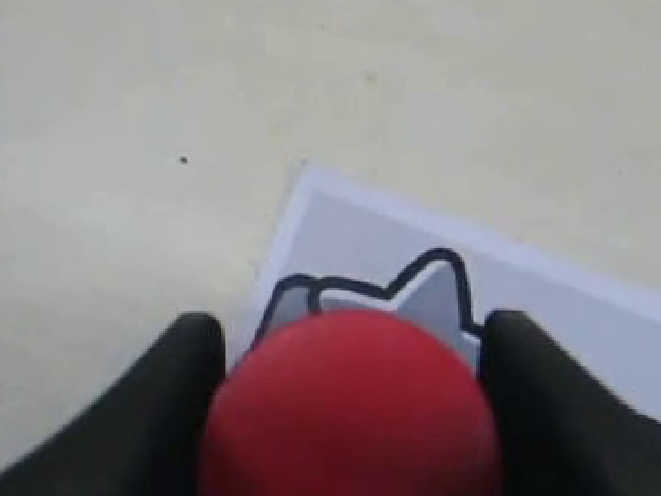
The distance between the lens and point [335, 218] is 162 mm.
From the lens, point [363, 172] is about 165 mm away.
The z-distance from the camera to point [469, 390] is 102 mm.
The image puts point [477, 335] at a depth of 158 mm.
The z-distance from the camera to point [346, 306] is 159 mm.
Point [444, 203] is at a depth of 163 mm.
